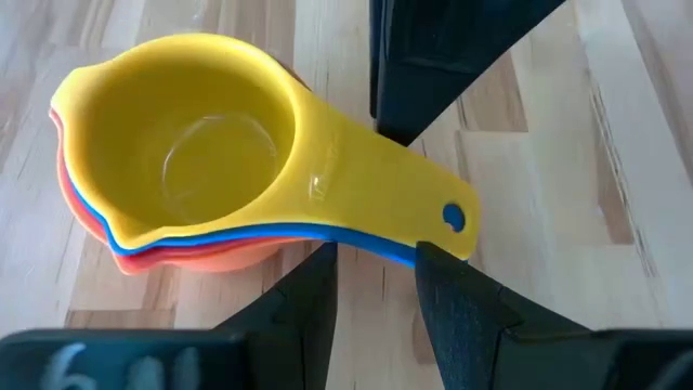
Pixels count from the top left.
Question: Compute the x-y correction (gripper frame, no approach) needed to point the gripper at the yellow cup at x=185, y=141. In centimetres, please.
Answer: left: 7.4 cm and up: 3.0 cm

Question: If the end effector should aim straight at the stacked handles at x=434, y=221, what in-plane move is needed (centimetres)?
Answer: right: 1.8 cm and up: 0.9 cm

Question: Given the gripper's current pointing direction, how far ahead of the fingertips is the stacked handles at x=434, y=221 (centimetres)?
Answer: 0.9 cm

